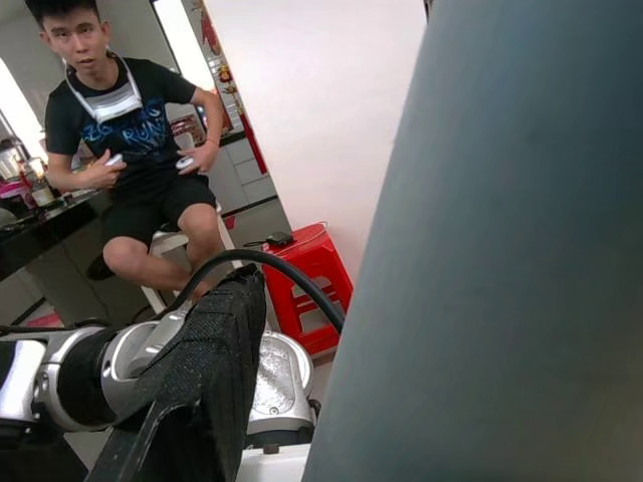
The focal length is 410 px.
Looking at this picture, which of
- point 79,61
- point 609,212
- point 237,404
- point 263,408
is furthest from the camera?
point 79,61

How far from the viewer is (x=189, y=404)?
0.061 m

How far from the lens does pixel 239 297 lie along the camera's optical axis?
86 millimetres

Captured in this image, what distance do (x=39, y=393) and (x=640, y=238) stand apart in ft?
1.115

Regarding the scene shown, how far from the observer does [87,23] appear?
1.082 m

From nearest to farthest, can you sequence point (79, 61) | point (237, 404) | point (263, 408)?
1. point (237, 404)
2. point (263, 408)
3. point (79, 61)

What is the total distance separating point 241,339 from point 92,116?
4.795ft

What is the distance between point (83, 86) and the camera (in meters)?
1.254

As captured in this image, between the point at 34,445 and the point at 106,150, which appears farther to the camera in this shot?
the point at 106,150

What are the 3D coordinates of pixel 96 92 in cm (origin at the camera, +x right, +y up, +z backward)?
(-71.7, 46.2, -126.8)

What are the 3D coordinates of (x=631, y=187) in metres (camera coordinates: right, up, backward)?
(0.034, 0.006, -0.044)

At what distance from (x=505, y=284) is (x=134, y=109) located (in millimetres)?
1485

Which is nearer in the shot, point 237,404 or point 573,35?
point 573,35

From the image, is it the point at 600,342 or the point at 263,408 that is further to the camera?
the point at 263,408

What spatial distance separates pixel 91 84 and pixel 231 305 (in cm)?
144.3

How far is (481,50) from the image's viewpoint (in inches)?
2.10

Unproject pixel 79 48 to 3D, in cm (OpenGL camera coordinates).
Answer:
(-67.0, 52.4, -110.2)

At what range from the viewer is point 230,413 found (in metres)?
0.070

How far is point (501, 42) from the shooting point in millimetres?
51

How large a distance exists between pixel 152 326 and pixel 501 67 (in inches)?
11.06

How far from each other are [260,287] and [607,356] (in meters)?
0.072

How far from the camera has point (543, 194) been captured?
0.151ft

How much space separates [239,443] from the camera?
0.073 meters
